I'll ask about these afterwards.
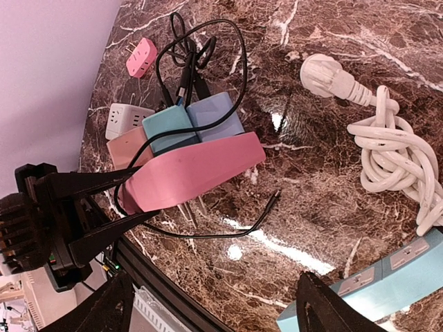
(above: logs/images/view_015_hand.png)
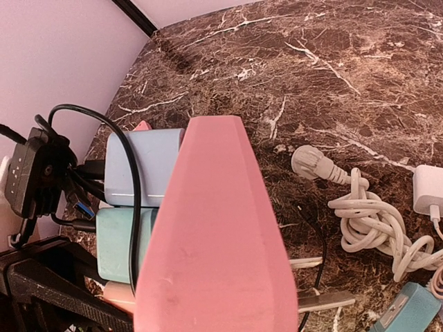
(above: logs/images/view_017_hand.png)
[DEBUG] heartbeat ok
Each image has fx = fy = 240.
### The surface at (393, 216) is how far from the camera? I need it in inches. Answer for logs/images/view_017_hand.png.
around 6.5 inches

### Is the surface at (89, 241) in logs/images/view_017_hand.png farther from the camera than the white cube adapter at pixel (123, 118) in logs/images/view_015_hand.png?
yes

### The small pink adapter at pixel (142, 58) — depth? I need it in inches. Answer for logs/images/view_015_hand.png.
around 14.2 inches

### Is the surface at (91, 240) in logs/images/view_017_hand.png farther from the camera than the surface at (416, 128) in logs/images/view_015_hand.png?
yes

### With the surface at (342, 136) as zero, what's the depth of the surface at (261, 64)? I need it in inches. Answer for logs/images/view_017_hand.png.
around 4.3 inches

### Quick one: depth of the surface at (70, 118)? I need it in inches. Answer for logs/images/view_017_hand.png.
around 21.0 inches

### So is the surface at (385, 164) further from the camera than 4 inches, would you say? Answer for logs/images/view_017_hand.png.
yes

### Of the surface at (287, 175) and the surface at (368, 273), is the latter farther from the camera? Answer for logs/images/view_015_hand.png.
no

